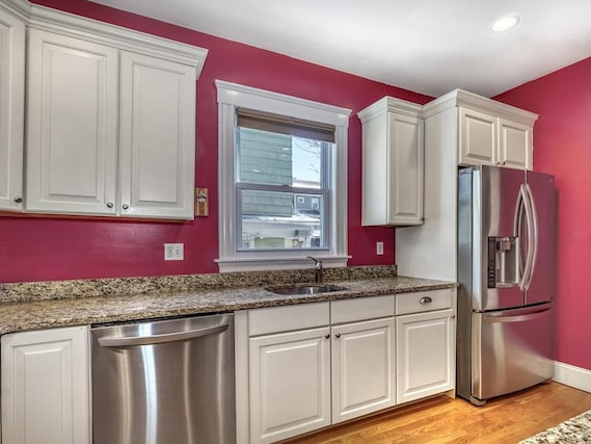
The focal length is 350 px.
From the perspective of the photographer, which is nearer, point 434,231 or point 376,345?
point 376,345

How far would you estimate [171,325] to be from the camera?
1690 millimetres

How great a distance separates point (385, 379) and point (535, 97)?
283 cm

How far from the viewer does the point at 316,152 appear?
2946 mm

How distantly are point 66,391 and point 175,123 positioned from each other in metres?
1.43

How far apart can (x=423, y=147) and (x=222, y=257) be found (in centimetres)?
190

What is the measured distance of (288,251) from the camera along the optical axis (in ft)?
9.03

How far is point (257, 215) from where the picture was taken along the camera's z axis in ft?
8.84

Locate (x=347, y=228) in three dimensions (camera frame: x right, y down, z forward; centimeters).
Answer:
(45, 5, 296)

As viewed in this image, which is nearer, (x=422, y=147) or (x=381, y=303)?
(x=381, y=303)

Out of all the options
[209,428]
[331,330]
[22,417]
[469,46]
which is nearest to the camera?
[22,417]

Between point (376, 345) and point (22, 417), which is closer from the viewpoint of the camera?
point (22, 417)

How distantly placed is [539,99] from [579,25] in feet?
2.86

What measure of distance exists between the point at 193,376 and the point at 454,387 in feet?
6.54

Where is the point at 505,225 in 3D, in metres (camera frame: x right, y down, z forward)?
(1.57, 0.02, 2.57)

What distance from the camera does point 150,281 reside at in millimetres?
2203

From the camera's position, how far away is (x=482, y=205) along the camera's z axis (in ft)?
8.19

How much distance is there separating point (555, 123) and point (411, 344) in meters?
2.33

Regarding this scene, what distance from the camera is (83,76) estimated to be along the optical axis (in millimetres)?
1810

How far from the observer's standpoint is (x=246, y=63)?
8.49 feet

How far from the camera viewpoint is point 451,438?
213cm

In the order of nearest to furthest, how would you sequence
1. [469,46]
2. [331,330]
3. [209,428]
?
1. [209,428]
2. [331,330]
3. [469,46]

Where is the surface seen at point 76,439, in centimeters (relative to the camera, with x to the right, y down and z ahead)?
(-97, 96, 154)
